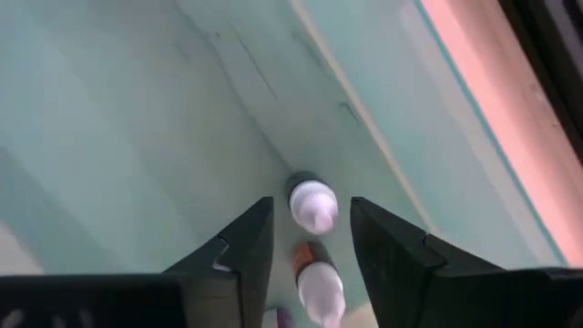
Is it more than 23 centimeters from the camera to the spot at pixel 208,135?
no
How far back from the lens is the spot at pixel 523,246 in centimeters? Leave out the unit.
15.7
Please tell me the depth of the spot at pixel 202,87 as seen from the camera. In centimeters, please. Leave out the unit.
13.5
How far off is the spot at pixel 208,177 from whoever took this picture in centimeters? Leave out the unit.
14.0
